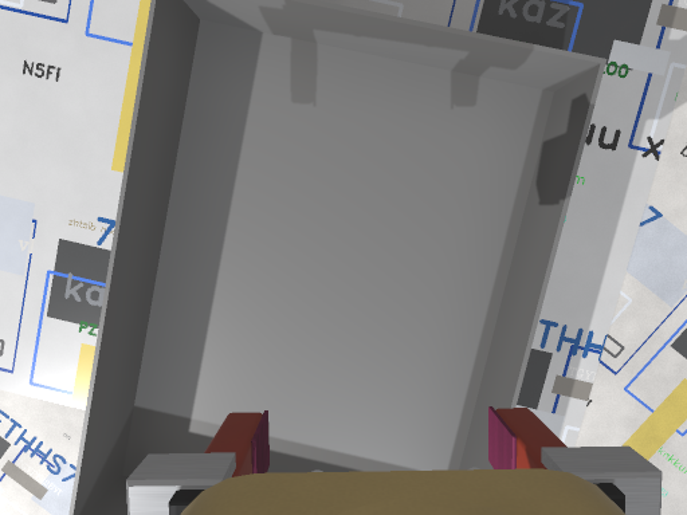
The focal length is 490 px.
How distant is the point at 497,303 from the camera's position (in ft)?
0.978

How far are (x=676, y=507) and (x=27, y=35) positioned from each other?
1.652ft

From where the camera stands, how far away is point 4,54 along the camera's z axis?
300 millimetres

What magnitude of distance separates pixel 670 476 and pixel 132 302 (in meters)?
0.349

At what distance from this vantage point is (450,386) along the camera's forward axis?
0.305 m

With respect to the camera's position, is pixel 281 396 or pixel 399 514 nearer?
pixel 399 514

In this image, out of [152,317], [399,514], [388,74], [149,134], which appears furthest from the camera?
[152,317]

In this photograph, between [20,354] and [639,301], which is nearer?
[639,301]

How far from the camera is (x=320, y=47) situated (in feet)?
0.944

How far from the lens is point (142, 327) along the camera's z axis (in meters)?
0.303

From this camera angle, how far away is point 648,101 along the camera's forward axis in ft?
0.935

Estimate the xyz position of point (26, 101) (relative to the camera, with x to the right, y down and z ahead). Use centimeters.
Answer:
(-19.8, -9.7, 30.2)

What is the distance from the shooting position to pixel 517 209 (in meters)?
0.292

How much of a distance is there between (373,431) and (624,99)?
9.92 inches

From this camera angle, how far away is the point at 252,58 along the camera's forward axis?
290 mm

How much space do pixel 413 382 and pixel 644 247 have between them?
163 mm

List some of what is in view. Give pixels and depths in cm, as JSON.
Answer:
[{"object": "bin", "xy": [328, 238], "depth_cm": 29.9}]

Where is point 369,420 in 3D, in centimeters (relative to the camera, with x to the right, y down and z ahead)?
(1.7, 10.4, 30.9)
